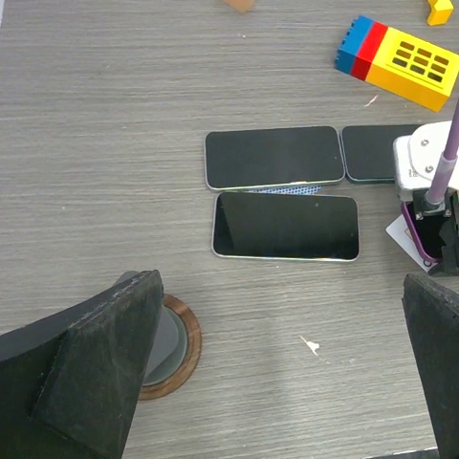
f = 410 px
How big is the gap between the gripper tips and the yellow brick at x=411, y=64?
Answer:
414 mm
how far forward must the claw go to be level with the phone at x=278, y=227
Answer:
189 mm
